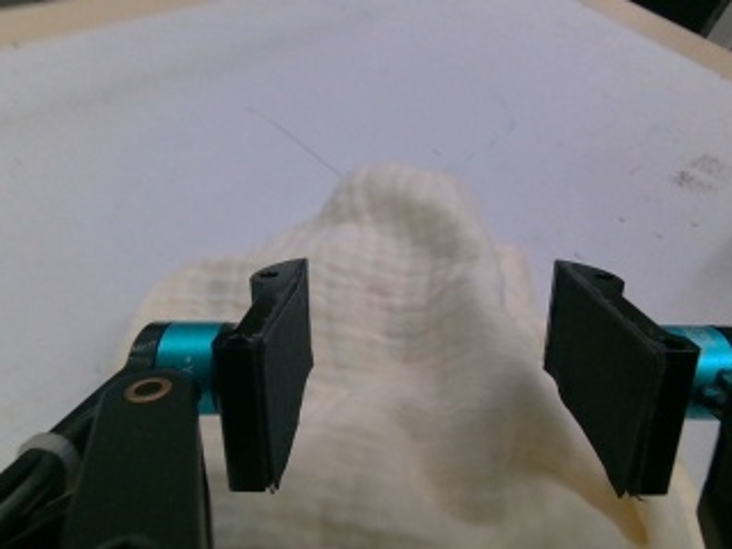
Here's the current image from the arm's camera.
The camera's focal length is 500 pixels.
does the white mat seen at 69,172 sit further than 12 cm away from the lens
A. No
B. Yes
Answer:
B. Yes
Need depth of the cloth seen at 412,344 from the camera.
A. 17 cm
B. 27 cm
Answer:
A. 17 cm
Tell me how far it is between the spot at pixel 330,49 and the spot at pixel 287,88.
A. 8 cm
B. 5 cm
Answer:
B. 5 cm
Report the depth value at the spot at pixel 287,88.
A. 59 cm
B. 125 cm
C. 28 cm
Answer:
C. 28 cm
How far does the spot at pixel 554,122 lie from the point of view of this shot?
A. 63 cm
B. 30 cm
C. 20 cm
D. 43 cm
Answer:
B. 30 cm
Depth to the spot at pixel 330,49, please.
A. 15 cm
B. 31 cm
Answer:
B. 31 cm
